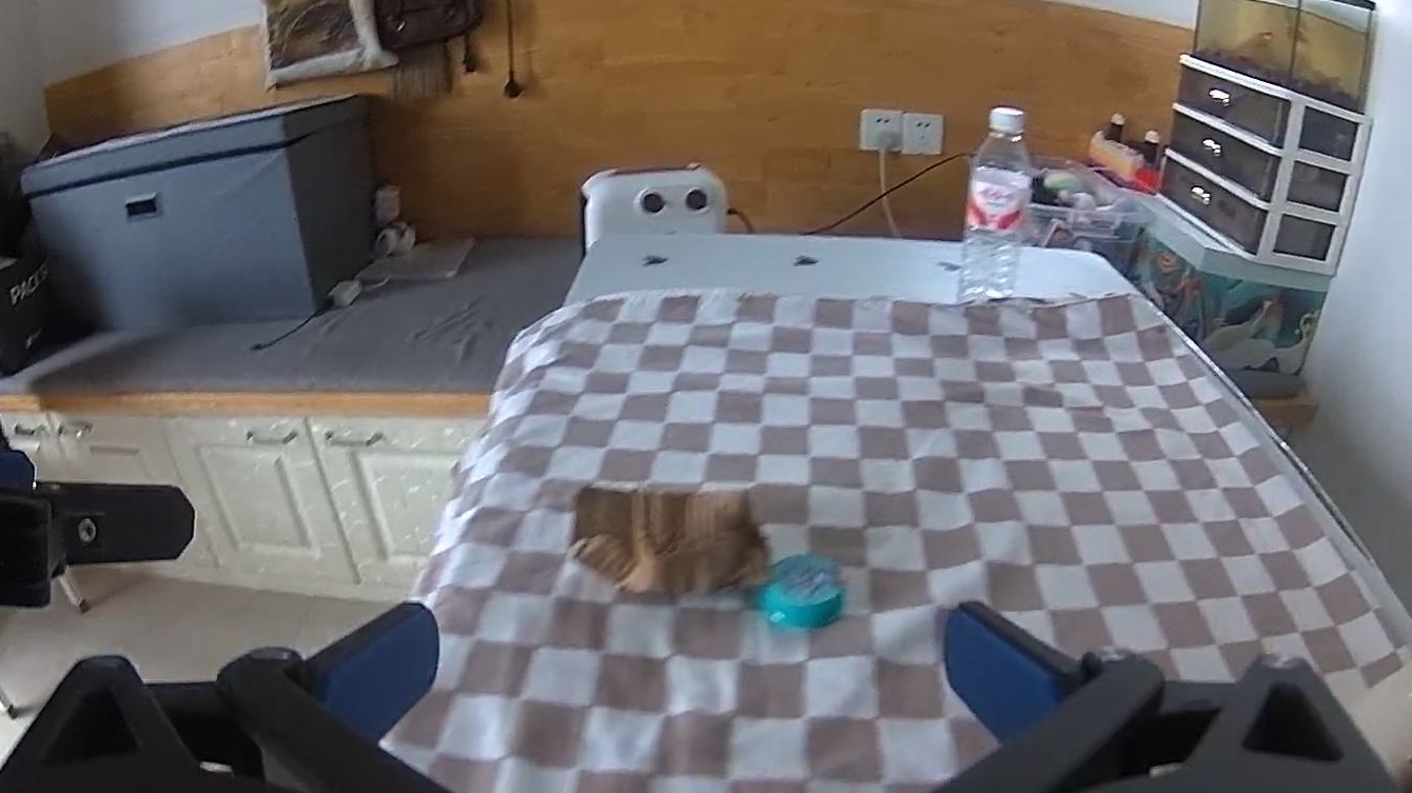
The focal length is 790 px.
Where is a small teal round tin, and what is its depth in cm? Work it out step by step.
Pixel: (800, 594)
Endpoints: (756, 593), (845, 593)
Size in pixels = 845 - 756 = 89 px
Physical size ≈ 5.2 cm
Depth = focal length * physical size / size in pixels = 790 * 5.2 / 89 = 46.2 cm
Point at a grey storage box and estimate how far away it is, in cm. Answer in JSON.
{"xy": [208, 213], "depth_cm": 118.2}
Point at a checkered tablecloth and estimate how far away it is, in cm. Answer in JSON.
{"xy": [893, 402], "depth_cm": 63.4}
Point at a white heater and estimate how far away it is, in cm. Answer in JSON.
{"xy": [655, 213], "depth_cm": 117.6}
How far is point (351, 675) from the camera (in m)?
0.098
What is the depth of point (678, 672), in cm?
40.5
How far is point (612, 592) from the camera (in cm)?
45.7
